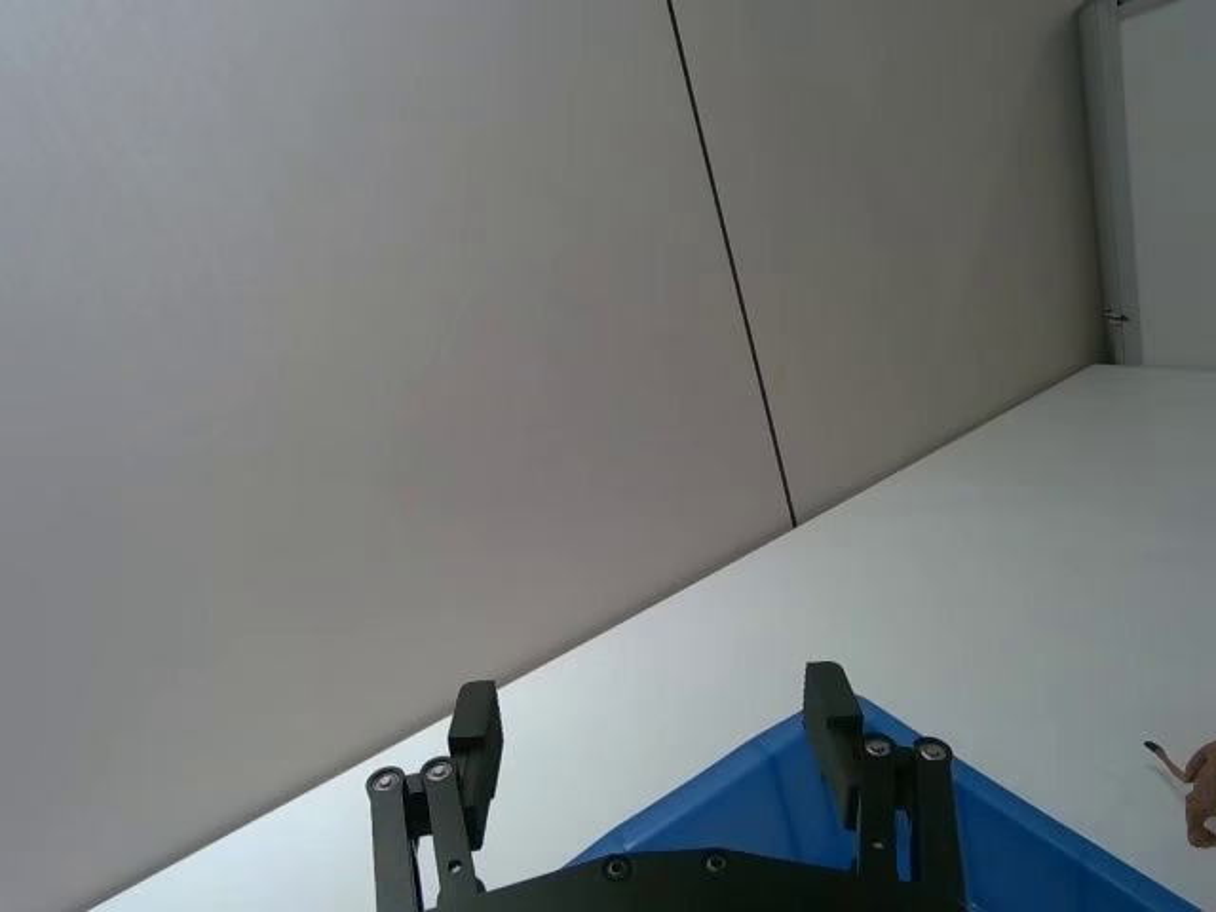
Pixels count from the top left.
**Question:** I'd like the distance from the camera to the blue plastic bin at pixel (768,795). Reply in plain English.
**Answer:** It's 31.9cm away.

